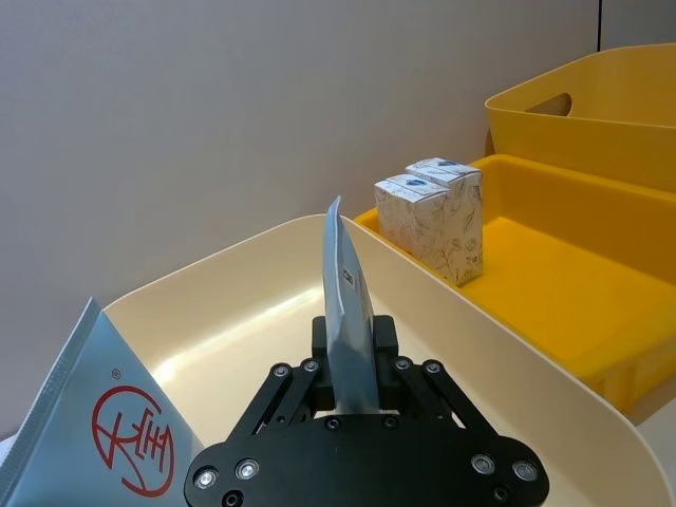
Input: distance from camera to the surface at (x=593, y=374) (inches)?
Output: The surface at (x=593, y=374) sits about 7.4 in away.
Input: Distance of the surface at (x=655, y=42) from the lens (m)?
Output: Its depth is about 0.508 m.
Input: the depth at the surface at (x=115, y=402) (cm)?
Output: Its depth is about 13.5 cm.
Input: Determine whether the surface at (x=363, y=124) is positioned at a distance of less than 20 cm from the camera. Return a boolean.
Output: False
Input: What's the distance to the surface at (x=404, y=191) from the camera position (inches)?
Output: The depth is 12.8 in.
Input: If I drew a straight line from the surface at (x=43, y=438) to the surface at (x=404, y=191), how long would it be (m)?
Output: I'd say 0.272 m.
